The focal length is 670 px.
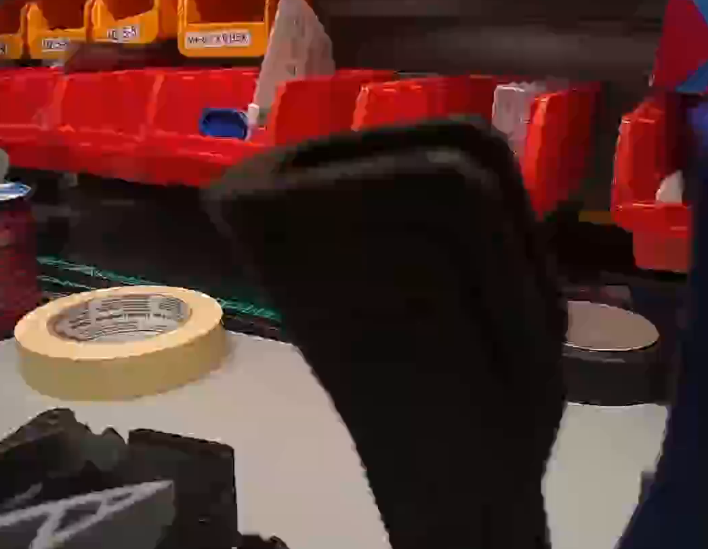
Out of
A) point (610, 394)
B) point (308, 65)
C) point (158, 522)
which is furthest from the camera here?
point (308, 65)

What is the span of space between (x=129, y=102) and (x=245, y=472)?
0.289m

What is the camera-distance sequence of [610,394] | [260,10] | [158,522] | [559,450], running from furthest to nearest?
[260,10] → [610,394] → [559,450] → [158,522]

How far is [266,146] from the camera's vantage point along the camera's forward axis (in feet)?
1.283

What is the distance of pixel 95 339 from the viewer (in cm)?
38.6

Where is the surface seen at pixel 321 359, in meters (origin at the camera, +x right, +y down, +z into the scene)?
(-0.004, 0.009, 0.071)

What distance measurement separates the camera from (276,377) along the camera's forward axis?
362mm

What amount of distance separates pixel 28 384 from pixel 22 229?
12.1 centimetres

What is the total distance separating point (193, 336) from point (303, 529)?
14.8 cm

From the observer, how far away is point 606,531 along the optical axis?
237mm

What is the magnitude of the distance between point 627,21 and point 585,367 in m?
0.256

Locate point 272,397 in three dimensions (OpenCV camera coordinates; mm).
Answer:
(-44, 63, 341)

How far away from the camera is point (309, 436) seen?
1.007 feet

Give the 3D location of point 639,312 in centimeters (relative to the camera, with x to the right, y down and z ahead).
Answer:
(17.9, 2.3, 40.0)

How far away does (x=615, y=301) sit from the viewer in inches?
16.56

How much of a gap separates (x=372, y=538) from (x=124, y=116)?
0.344 metres

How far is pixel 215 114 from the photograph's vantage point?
0.450m

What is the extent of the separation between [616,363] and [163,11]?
1.457 feet

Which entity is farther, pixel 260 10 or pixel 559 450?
pixel 260 10

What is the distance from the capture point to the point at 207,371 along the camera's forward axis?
1.210 feet

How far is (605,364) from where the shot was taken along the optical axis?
32.6 cm

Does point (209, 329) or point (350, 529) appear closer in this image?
point (350, 529)
